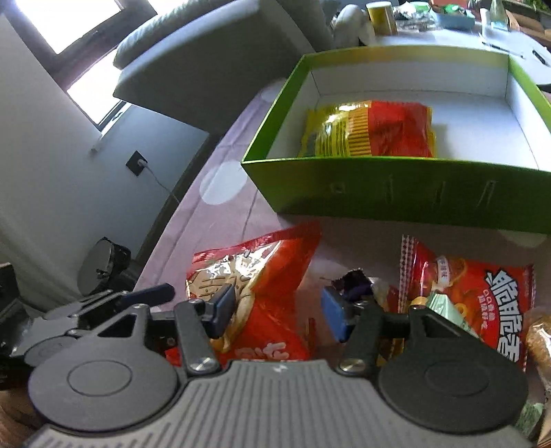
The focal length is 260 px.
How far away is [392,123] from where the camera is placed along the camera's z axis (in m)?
0.193

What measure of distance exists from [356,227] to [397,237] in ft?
0.116

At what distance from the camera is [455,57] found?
192 millimetres

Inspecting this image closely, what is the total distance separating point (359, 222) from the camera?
0.669ft

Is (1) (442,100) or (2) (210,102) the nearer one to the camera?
(1) (442,100)

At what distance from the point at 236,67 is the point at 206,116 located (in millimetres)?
313

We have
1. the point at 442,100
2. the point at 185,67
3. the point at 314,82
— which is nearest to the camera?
the point at 442,100

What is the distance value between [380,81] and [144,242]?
1069 millimetres

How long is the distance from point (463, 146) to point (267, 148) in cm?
19.5

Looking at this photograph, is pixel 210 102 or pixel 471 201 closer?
pixel 471 201

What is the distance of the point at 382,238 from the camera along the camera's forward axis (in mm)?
188

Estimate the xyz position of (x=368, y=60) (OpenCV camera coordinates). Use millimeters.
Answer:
(111, -205, 249)

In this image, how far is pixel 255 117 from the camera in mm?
357

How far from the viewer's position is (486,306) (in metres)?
0.106

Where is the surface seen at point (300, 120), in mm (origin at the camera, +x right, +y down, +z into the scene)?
(26, -122, 272)

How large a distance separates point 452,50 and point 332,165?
23.2 cm

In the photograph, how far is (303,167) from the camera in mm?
173

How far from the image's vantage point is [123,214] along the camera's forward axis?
92.5 cm

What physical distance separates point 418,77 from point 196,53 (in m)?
0.422

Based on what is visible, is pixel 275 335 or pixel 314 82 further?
pixel 314 82

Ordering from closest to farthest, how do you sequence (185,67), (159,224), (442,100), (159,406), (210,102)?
(159,406) < (442,100) < (185,67) < (210,102) < (159,224)

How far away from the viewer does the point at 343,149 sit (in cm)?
21.8

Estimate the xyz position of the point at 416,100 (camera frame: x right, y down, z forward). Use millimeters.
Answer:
(169, -156, 250)
